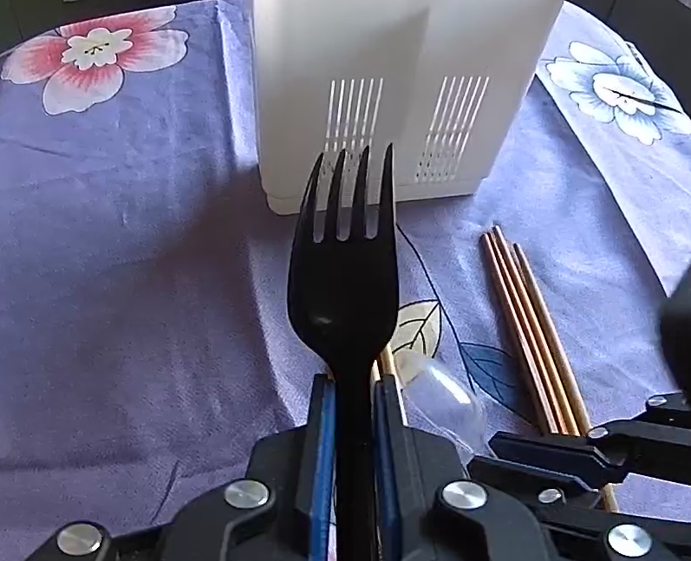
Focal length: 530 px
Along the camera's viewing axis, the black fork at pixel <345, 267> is 12 centimeters out.
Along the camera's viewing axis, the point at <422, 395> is 25 centimeters out.
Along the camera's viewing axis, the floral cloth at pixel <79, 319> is 25 centimeters out.
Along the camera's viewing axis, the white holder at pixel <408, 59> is 22 centimeters out.
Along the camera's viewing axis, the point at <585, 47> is 45 centimeters out.
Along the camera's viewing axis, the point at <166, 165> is 32 centimeters out.
